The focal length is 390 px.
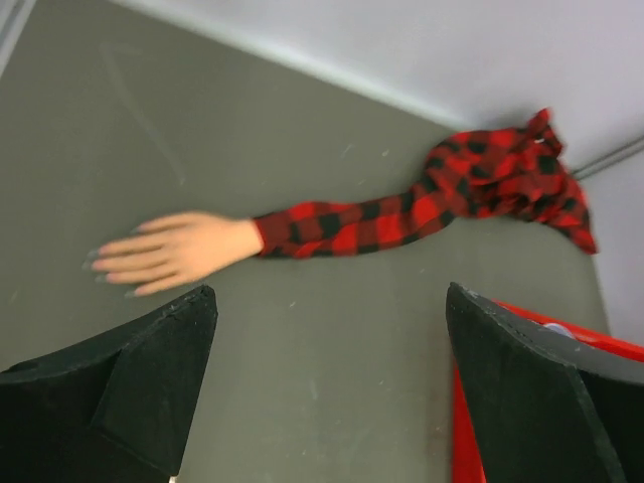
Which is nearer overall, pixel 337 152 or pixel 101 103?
pixel 101 103

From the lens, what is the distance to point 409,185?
707 mm

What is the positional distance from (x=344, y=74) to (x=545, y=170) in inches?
17.34

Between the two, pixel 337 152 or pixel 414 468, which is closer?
pixel 414 468

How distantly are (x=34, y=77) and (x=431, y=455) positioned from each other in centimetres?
73.3

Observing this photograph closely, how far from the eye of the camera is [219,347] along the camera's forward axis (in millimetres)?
484

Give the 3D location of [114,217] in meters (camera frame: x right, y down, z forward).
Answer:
(-0.263, -0.030, 0.483)

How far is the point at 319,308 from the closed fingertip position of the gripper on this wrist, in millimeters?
414

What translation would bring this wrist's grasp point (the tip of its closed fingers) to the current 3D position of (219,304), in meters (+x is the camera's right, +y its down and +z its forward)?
(-0.138, 0.060, 0.352)

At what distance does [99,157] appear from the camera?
0.500 metres

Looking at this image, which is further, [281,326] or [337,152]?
[337,152]

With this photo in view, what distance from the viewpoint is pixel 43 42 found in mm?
520

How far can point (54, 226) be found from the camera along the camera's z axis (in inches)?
17.80

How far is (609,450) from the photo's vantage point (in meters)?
0.061

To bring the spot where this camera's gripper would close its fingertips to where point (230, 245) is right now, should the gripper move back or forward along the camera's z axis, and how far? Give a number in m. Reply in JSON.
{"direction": "forward", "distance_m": 0.347}

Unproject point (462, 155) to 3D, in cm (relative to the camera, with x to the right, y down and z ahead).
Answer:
(24.9, -15.9, 72.2)

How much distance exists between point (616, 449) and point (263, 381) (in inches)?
18.57

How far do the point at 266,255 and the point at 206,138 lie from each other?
0.198m

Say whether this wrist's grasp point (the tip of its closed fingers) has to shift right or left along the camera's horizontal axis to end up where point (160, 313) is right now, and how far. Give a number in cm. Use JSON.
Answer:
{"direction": "left", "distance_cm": 4.9}

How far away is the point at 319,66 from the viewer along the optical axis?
2.314 ft

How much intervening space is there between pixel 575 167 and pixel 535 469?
108.5cm

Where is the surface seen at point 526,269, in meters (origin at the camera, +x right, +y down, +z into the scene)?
(0.390, 0.053, 0.764)

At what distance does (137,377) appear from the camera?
9.1 cm

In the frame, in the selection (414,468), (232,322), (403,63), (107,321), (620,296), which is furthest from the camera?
(620,296)

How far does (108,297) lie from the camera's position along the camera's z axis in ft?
1.481

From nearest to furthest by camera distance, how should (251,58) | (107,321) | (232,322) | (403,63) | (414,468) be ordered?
(107,321) → (232,322) → (414,468) → (251,58) → (403,63)

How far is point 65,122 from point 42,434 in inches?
21.77
